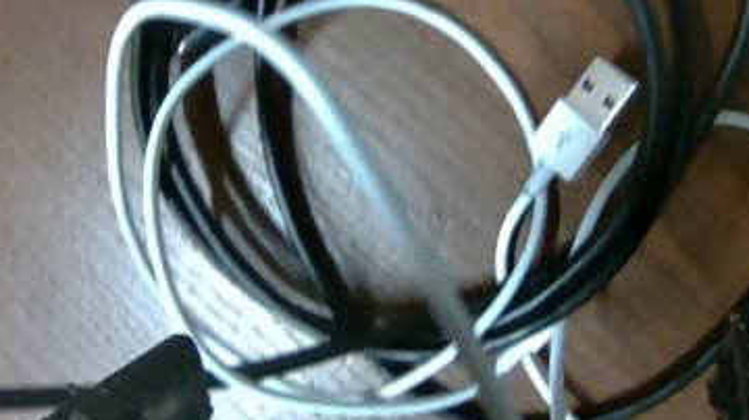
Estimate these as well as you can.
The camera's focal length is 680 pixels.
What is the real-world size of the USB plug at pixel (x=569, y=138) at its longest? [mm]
It comes to about 26mm.

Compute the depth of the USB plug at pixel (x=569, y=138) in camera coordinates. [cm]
That's 14.8cm.

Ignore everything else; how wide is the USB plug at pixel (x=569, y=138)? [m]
It's about 0.013m across.

